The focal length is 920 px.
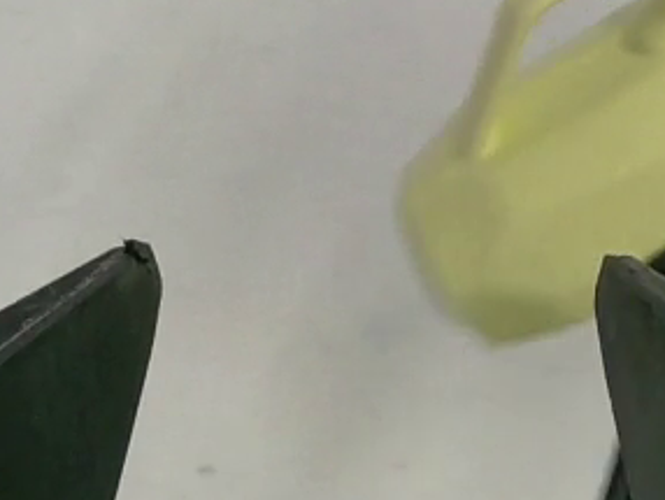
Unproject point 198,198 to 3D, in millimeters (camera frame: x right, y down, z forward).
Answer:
(-76, -30, 532)

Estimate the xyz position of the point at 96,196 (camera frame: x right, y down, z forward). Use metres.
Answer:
(-0.129, -0.030, 0.513)

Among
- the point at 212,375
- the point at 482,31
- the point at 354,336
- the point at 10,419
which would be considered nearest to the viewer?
the point at 10,419

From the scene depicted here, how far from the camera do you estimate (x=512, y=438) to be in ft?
1.80

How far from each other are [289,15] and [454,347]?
9.32 inches

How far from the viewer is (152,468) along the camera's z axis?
0.48 m

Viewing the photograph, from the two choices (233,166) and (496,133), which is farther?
(233,166)

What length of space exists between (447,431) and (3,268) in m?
0.26

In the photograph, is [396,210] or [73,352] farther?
[396,210]

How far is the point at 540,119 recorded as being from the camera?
246mm

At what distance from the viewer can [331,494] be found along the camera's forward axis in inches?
19.92

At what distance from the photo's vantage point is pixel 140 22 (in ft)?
1.81

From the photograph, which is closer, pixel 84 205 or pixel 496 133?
pixel 496 133

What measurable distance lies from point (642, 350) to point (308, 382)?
41.1 centimetres

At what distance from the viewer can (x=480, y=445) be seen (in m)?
0.54

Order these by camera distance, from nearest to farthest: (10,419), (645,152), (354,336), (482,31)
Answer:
1. (10,419)
2. (645,152)
3. (354,336)
4. (482,31)

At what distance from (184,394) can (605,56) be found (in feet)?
1.07

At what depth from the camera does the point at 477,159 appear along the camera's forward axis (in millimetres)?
253

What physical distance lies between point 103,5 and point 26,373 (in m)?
0.48

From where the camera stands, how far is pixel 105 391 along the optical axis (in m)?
0.13

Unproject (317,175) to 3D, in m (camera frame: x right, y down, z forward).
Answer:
(-0.009, -0.046, 0.560)

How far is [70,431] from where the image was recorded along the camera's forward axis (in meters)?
0.12

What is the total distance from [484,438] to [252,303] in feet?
0.52
